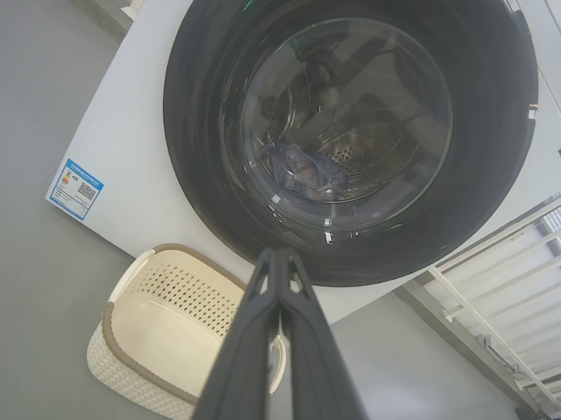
The small blue label sticker is approximately 7.0 cm in width.
